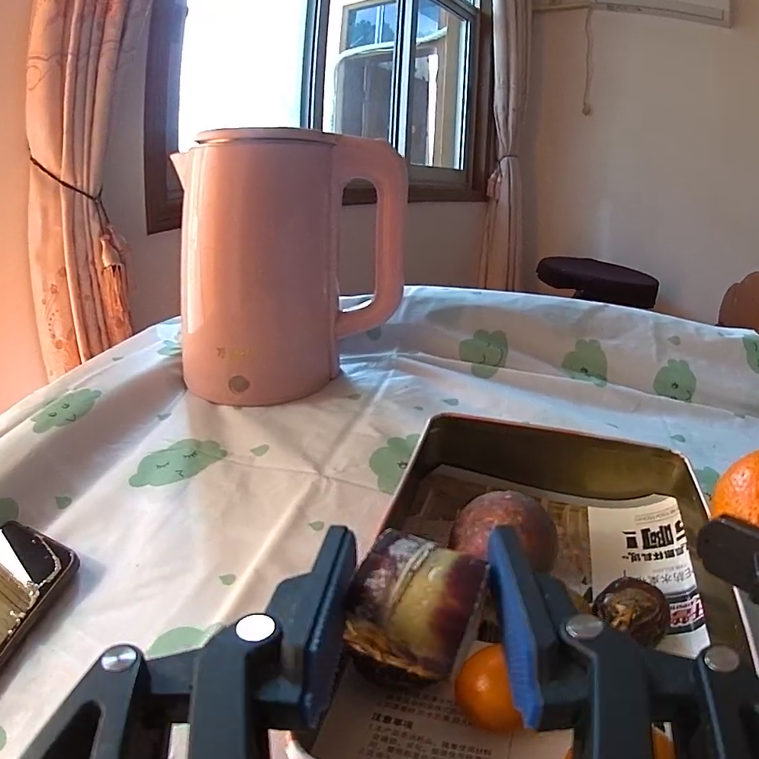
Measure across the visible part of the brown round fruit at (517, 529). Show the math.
Physical span ≈ 4.5 cm
Edge pixels: (458, 515), (557, 539)
Apparent span = sqrt((557 - 458)^2 + (539 - 515)^2) = 102 px
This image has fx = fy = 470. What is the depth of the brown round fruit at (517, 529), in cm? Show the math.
Depth = focal length * physical span / apparent span = 470 * 4.5 / 102 = 20.7 cm
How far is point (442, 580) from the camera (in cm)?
9.8
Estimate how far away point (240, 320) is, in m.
0.33
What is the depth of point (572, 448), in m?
0.25
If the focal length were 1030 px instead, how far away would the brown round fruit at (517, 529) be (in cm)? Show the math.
Depth = focal length * physical span / apparent span = 1030 * 4.5 / 102 = 45.4 cm
